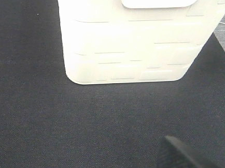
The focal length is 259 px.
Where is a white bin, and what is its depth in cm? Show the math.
Position in the image: (130, 45)
Endpoints: (60, 28), (214, 28)
Size in the image = 214 - 60 = 154 px
Physical size ~ 20.2 cm
Distance = focal length * physical size / size in the image = 259 * 20.2 / 154 = 34.0 cm
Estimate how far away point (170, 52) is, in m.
0.376
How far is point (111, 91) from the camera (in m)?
0.426
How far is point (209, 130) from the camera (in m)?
0.386
